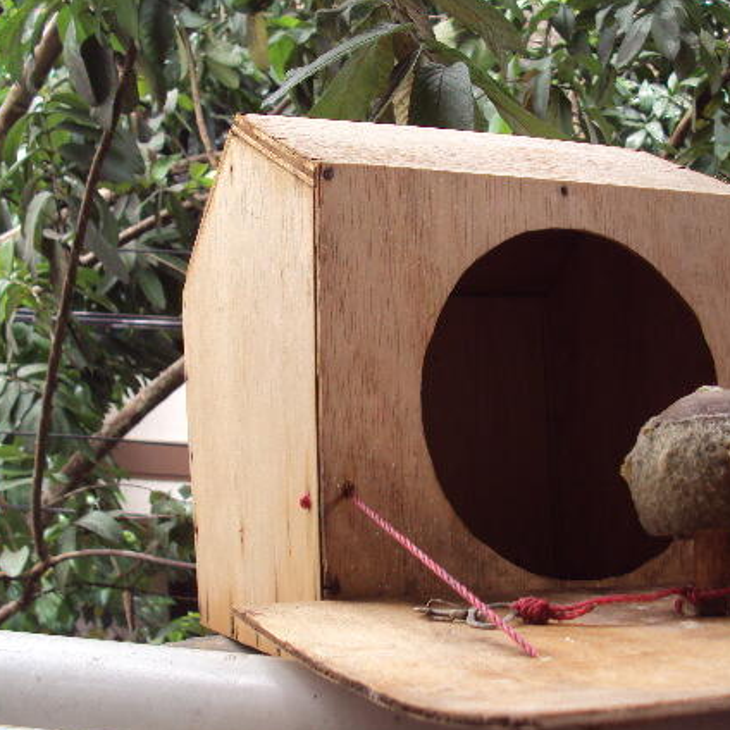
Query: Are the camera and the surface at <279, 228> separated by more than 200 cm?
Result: no
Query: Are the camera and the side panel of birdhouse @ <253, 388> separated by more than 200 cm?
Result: no
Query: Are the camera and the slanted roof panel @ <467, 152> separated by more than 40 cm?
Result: yes
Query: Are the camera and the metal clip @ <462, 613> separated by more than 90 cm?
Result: no
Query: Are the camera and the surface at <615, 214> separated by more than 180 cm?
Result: no
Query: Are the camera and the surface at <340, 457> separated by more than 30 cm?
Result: yes
